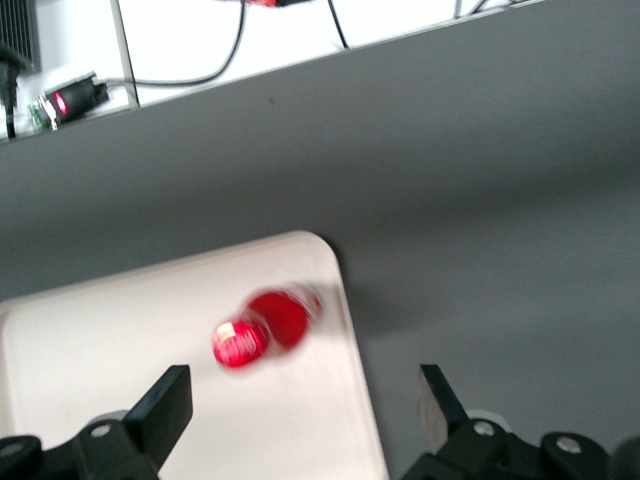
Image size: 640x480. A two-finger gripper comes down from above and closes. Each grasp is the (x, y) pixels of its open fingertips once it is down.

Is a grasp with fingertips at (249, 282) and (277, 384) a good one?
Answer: Yes

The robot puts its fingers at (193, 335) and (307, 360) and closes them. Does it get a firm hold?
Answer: Yes

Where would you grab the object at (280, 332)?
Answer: [[245, 293], [288, 365]]

